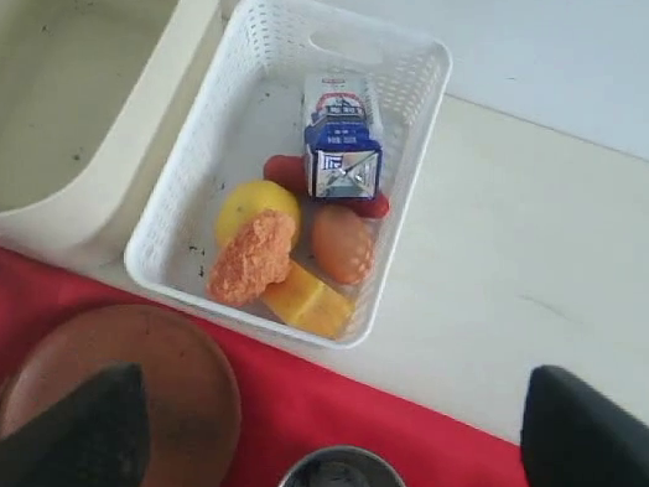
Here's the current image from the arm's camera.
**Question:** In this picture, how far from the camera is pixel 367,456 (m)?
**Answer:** It's about 0.330 m away.

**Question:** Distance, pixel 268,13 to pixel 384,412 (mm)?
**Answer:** That's roughly 277 mm.

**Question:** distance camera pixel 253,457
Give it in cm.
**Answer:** 39.3 cm or so.

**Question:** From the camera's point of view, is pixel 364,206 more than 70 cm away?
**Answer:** No

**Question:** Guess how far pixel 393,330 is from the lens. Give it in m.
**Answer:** It's about 0.430 m away.

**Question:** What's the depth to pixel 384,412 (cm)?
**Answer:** 39.5 cm or so.

